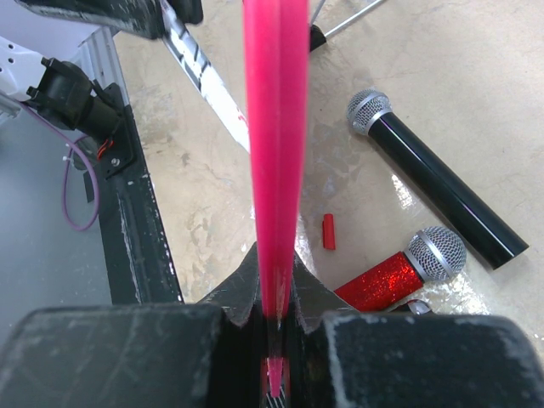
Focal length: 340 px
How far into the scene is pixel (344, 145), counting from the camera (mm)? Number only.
411
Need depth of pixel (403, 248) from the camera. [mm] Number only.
349
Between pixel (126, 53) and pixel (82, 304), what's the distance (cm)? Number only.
48.5
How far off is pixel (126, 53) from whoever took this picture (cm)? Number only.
66.6
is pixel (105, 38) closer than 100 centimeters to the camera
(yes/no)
yes
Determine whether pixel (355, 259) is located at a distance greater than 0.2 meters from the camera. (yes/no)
yes
